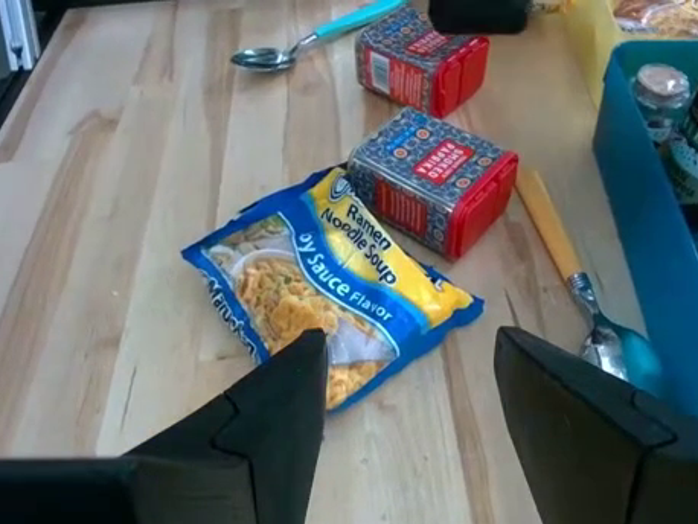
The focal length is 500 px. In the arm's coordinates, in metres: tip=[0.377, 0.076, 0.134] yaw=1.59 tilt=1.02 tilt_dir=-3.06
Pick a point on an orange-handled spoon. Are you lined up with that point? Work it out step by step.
Orange-handled spoon: at (561, 244)
Where the gripper would land if lowered vertically: (429, 509)
Gap right in the picture ≈ 0.088 m
Gap up in the picture ≈ 0.145 m
Picture right, in the arm's axes = (cos(yaw), sin(yaw)) = (cos(1.59), sin(1.59)) = (-0.019, 1.000)
Picture up, in the arm's axes = (-sin(yaw), cos(yaw)) = (-1.000, -0.019)
Move = gap right × picture right + gap up × picture up = 0.088 × (-0.019, 1.000) + 0.145 × (-1.000, -0.019) = (-0.147, 0.085) m
Target = tip + move = (0.377, 0.076) + (-0.147, 0.085) = (0.230, 0.161) m
Distance to move = √((-0.147)² + 0.085²) = 0.170 m
Lined up (within 0.02 m)? 0.170 ≥ 0.02, so no
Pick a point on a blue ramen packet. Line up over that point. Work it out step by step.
Blue ramen packet: at (325, 291)
Where the gripper would land if lowered vertically: (429, 509)
Gap right in the picture ≈ -0.046 m
Gap up in the picture ≈ 0.095 m
Picture right, in the arm's axes = (cos(yaw), sin(yaw)) = (cos(1.59), sin(1.59)) = (-0.019, 1.000)
Picture up, in the arm's axes = (-sin(yaw), cos(yaw)) = (-1.000, -0.019)
Move = gap right × picture right + gap up × picture up = -0.046 × (-0.019, 1.000) + 0.095 × (-1.000, -0.019) = (-0.094, -0.048) m
Target = tip + move = (0.377, 0.076) + (-0.094, -0.048) = (0.283, 0.028) m
Distance to move = √((-0.094)² + (-0.048)²) = 0.106 m
Lined up before moving (within 0.02 m)? 0.106 ≥ 0.02, so no
